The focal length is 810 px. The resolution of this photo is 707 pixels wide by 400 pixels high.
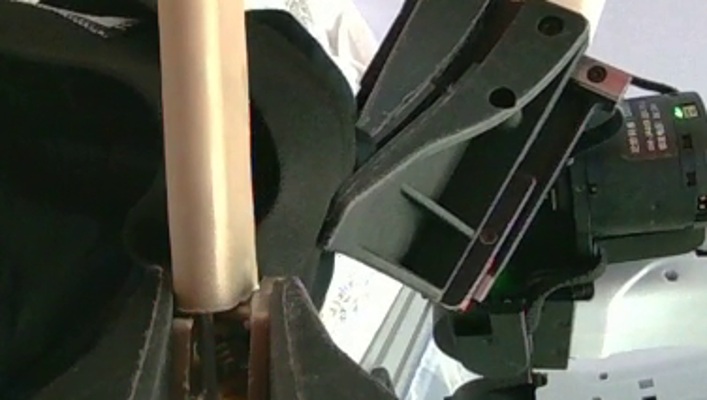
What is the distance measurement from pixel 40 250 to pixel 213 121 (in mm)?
103

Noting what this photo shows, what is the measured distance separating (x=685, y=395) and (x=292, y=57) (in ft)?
1.20

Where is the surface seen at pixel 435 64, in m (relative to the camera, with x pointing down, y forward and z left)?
(-0.042, 0.254, -0.024)

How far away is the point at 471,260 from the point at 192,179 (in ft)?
0.49

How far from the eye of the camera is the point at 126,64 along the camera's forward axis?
0.19 metres

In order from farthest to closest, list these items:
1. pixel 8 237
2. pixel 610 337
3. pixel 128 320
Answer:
pixel 610 337
pixel 8 237
pixel 128 320

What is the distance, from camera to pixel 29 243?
0.683ft

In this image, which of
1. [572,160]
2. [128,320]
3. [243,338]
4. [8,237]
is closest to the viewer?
[128,320]

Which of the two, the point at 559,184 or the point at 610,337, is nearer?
the point at 559,184

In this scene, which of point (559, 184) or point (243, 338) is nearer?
point (243, 338)

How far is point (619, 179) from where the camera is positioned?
0.34m

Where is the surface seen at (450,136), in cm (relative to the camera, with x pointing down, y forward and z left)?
(-1.8, 23.0, -2.6)

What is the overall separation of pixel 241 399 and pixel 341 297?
0.52m

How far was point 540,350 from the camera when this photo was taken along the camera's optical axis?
1.301 ft

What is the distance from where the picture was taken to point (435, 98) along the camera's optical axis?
9.77 inches

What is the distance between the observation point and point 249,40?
20.4 cm

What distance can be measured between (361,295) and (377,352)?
0.05m

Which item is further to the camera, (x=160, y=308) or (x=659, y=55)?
(x=659, y=55)

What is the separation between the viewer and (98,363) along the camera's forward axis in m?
0.10

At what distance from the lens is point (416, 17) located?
0.868 ft

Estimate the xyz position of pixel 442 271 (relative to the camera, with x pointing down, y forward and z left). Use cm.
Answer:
(2.2, 26.1, -2.7)

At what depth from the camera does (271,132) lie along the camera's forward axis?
0.19 metres

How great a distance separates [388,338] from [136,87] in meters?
0.57
